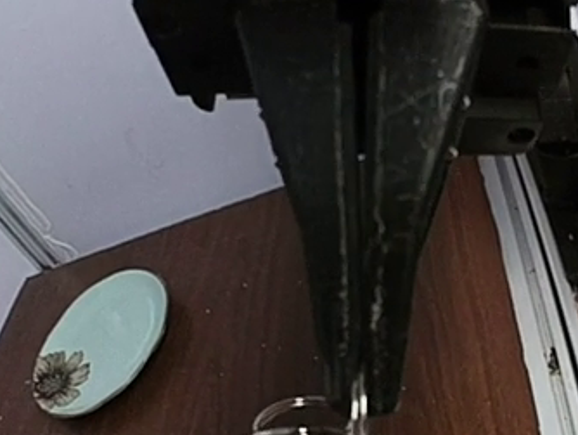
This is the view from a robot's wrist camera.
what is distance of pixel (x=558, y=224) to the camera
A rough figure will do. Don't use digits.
Forty-five centimetres.
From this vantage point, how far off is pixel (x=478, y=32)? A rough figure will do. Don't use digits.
Ten centimetres.
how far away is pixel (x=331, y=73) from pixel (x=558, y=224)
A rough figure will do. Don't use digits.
Forty-one centimetres.
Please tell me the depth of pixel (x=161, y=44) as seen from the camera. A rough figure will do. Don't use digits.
Twelve centimetres.
